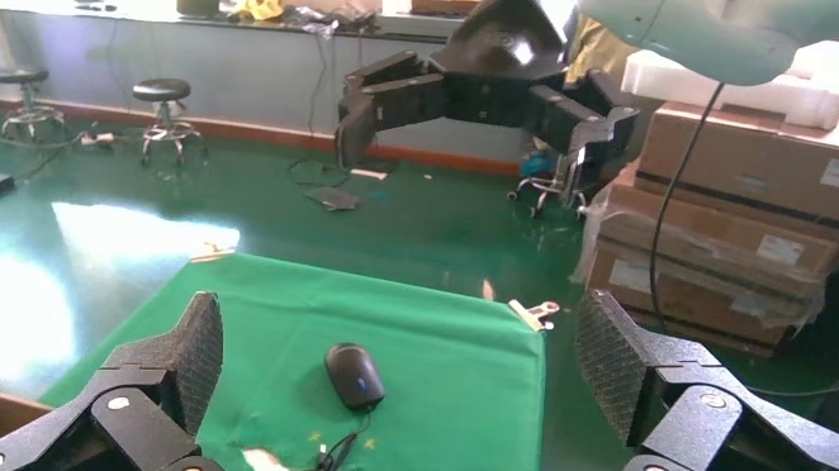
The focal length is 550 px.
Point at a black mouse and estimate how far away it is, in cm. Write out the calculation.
Pixel: (354, 375)
Edges: (338, 344), (370, 409)
Apparent span = √((370 - 338)² + (409 - 344)²) = 72 px
Physical span ≈ 9.1 cm
Depth = focal length · physical span / apparent span = 550 · 9.1 / 72 = 69.5 cm
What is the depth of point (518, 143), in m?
3.198
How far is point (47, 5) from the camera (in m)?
3.551
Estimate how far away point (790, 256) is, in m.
1.682
